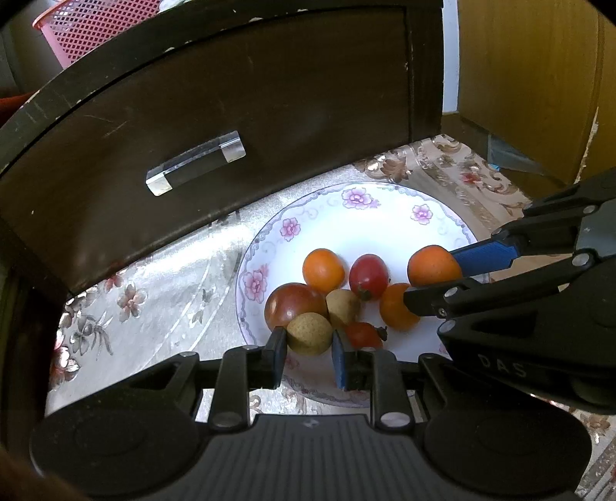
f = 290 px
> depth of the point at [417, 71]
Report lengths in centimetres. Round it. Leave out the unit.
23
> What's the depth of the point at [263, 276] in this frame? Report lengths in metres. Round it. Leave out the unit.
0.22
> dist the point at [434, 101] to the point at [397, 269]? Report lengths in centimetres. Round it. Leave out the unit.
20
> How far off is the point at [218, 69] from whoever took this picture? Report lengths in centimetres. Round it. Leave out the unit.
18
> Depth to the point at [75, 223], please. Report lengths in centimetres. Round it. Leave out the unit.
21
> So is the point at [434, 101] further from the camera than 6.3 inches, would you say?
Yes
